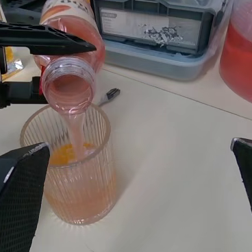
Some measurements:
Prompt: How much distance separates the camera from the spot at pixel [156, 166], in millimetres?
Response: 288 mm

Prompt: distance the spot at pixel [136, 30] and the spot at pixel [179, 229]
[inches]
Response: 10.2 in

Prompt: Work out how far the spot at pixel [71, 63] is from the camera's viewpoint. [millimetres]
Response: 186 mm

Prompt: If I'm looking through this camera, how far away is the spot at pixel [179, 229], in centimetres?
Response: 24.1 cm

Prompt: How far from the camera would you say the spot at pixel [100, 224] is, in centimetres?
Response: 24.6 cm

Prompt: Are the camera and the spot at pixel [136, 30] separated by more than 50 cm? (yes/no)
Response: No

